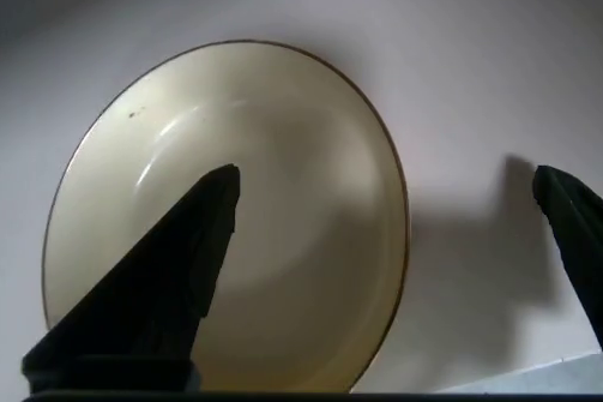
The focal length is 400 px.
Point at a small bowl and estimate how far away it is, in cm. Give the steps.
Location: (254, 198)
Edges: (76, 152), (403, 276)
Size in pixels = √((403 - 76)² + (276 - 152)²) = 350 px
Actual size ≈ 14.7 cm
Depth = focal length × actual size / size in pixels = 400 × 14.7 / 350 = 16.8 cm
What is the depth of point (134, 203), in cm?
18.0
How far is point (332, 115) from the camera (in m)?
0.169
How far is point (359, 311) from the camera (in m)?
0.159
